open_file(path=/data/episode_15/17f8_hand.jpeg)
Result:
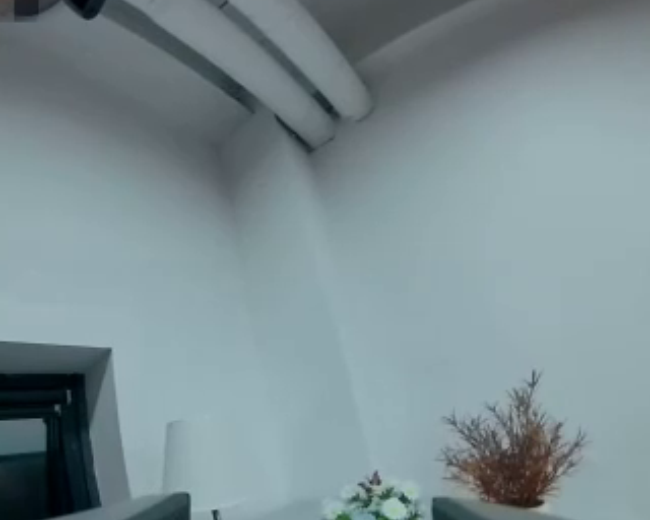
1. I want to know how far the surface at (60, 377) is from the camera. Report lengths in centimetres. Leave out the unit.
70.2
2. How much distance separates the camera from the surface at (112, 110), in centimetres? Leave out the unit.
117.8
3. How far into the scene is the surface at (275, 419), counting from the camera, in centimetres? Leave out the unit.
103.1
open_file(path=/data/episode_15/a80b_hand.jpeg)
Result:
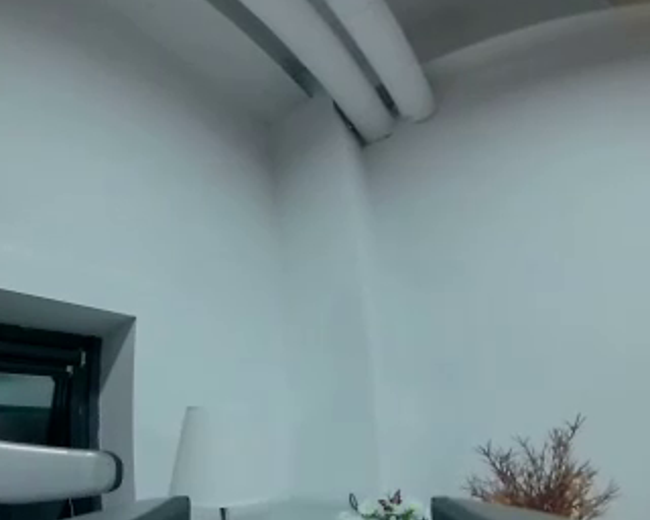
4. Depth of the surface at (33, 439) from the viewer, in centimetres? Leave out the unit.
53.7
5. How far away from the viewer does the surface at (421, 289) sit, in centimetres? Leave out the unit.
116.3
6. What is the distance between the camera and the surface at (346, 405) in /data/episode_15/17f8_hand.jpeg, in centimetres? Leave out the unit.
91.4
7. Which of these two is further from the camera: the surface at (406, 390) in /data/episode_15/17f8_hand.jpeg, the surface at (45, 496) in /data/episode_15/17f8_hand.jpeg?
surface at (406, 390) in /data/episode_15/17f8_hand.jpeg
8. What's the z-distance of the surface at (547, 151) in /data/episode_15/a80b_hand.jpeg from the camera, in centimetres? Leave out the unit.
108.3
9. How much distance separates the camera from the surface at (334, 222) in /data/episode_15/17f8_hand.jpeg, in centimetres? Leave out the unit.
141.9
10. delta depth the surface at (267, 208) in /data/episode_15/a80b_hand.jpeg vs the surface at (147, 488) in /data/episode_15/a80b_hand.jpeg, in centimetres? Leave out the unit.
89.5
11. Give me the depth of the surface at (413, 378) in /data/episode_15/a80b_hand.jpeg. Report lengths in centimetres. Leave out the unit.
104.4
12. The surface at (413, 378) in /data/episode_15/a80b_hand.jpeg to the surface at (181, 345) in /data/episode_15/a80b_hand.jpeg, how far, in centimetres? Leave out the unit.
80.9
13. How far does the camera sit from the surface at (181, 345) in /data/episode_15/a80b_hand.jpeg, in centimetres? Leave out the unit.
77.7
